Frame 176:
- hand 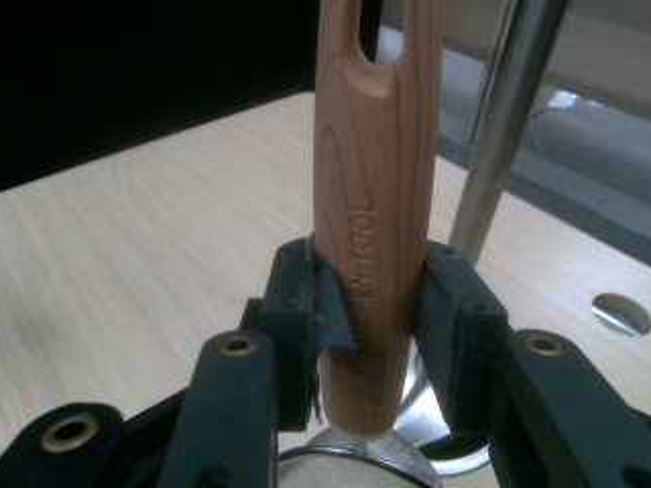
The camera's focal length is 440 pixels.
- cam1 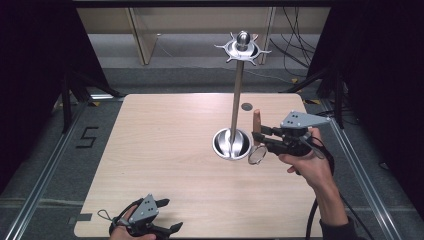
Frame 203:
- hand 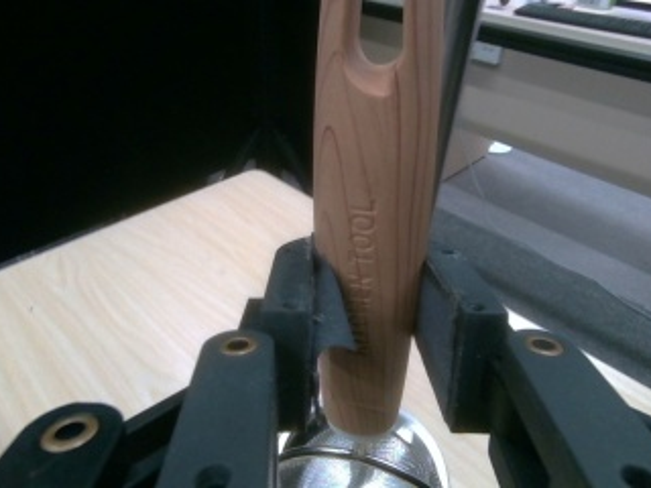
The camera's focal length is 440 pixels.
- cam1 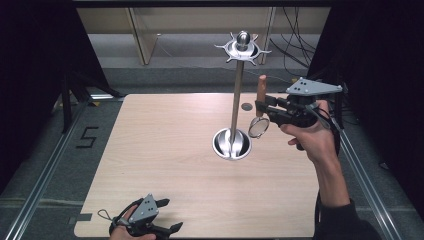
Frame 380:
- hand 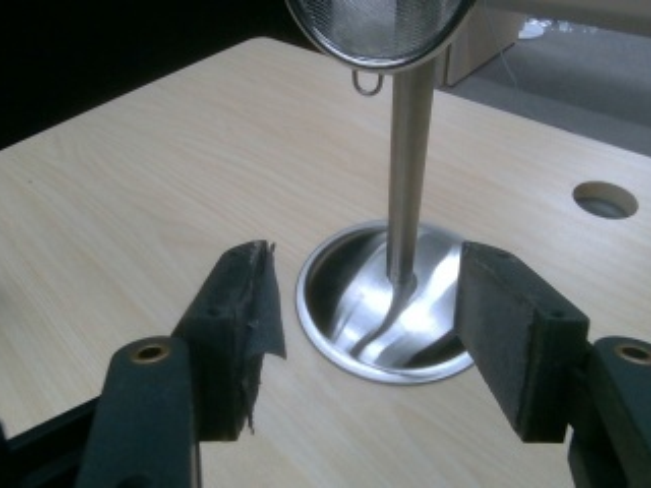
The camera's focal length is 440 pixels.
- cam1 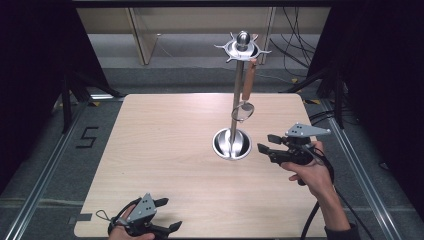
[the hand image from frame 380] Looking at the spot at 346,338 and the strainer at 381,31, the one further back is the spot at 346,338.
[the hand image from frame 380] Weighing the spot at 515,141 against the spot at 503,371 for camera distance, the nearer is the spot at 503,371.
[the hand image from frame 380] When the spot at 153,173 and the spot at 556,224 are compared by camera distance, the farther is the spot at 153,173.
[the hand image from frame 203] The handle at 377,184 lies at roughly 84 millimeters from the camera.
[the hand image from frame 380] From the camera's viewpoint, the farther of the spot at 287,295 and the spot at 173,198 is the spot at 173,198.
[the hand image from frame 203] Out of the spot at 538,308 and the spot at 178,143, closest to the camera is the spot at 178,143.
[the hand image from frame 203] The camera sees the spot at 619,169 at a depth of 1543 millimeters.
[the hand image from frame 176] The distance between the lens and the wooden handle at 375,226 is 87 millimeters.
